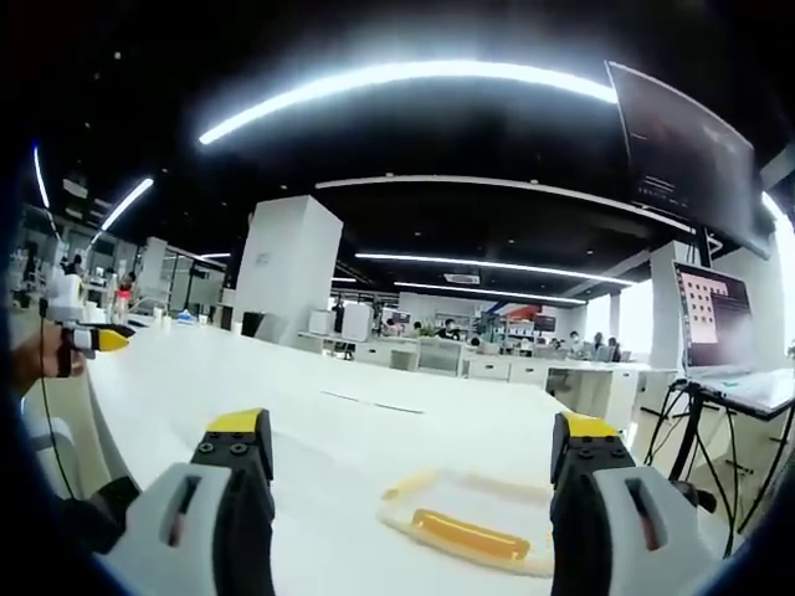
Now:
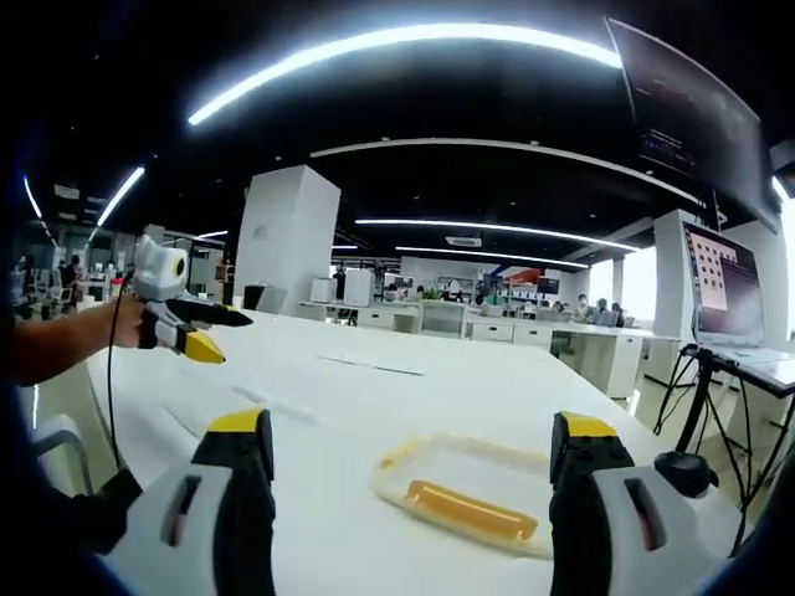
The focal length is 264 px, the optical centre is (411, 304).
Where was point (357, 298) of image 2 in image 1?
[355, 332]
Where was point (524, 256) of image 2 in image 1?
[522, 293]
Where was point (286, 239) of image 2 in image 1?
[287, 268]
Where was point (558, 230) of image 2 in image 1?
[555, 267]
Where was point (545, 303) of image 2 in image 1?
[542, 340]
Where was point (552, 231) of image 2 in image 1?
[549, 268]
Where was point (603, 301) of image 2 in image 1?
[599, 336]
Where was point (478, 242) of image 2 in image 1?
[476, 280]
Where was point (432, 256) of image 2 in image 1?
[431, 292]
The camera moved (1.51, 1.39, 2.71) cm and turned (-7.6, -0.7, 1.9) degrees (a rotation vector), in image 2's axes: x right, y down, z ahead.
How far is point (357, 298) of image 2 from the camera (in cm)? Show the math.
Same point in image 1: (355, 332)
Lens distortion: small
Corrected for the turn = (355, 332) rotated by (7.6, 0.7, -1.9) degrees = (359, 299)
Shift in x = 359 - 357 = 2 px, too small to triangulate
Depth by eye ≈ 281.7 cm
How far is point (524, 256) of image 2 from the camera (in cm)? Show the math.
Same point in image 1: (522, 293)
Lens distortion: too large to triangulate
Depth by eye ≈ 516.6 cm
